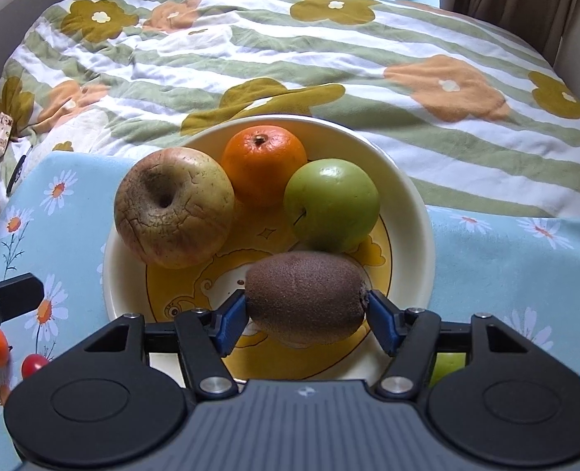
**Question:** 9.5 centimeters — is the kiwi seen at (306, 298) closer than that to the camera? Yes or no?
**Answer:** no

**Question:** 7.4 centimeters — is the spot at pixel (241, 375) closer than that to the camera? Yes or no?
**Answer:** no

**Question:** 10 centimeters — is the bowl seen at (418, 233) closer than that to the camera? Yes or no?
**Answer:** no

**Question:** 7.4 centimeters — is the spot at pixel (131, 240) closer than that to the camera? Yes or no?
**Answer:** no

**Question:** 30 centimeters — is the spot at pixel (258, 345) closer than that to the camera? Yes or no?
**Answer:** yes

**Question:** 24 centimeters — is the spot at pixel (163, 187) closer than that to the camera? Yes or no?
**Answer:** yes

